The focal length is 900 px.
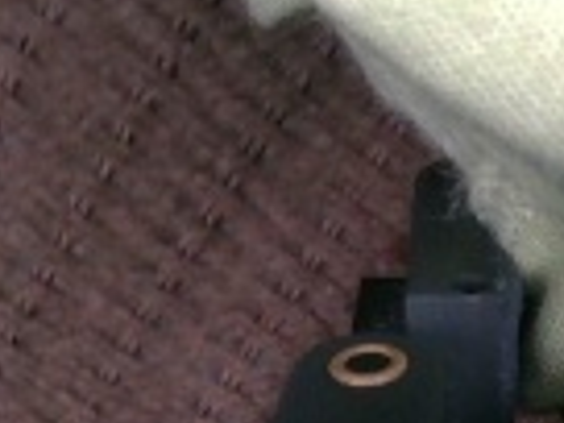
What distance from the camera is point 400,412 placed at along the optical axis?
0.072 metres

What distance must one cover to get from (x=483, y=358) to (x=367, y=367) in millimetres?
12

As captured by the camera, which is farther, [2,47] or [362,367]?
[2,47]

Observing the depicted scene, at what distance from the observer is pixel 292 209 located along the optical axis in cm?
23.9

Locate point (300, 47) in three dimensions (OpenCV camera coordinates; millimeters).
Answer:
(6, -40, 229)

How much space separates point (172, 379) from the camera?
0.838 ft

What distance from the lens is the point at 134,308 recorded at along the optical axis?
252mm

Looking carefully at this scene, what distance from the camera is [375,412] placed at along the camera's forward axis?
0.237 feet

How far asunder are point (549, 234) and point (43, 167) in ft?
0.589

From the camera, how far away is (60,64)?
9.41 inches

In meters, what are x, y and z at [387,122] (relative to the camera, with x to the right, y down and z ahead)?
(0.027, -0.022, 0.230)

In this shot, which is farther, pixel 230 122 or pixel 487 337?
pixel 230 122

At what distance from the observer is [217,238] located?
24.4cm

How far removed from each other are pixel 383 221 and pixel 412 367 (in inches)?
6.28

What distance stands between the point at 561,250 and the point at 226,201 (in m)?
0.159

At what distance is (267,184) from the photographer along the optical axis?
0.782 ft

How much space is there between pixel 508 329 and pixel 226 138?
15.8cm

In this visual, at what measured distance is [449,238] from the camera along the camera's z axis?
3.70 inches

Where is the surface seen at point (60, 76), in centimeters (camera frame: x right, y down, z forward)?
(-5.2, -3.2, 24.0)

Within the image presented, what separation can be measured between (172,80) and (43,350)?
0.270 ft
